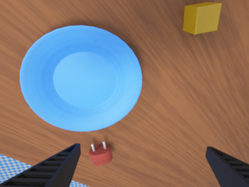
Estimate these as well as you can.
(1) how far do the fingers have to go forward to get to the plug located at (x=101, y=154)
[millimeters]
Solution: About 131 millimeters along the axis.
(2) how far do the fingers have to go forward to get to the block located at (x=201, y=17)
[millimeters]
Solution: About 103 millimeters along the axis.
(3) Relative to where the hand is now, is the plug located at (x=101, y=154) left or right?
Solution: Left, no doubt.
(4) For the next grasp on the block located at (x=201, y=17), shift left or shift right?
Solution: Right, as far as I can tell.
